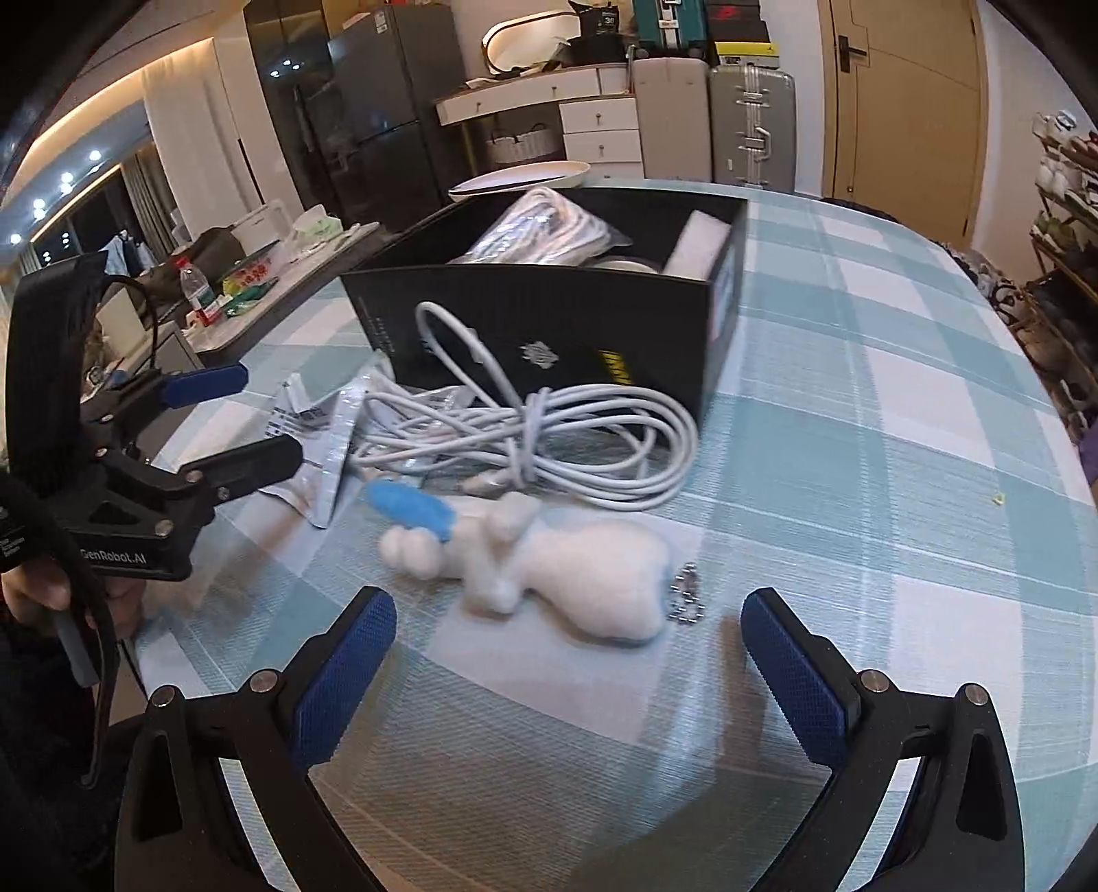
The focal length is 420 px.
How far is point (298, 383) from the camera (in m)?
0.188
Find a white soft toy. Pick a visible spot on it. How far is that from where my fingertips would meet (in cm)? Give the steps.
Where the fingertips would meet: pixel (573, 591), depth ≈ 12.9 cm
White soft toy: pixel (604, 574), depth ≈ 11.4 cm
Ahead = object depth − fingertip depth = 11.4 − 12.9 = -1.5 cm
Right of the fingertips ≈ 0.8 cm
Down from the fingertips ≈ -0.9 cm
Distance = √(ahead² + right² + down²) = √((-1.5)² + 0.8² + (-0.9)²) = 1.9 cm
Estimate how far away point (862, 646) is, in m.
0.104
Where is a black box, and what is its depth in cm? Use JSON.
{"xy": [558, 326], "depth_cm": 14.4}
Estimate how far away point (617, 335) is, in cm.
13.6
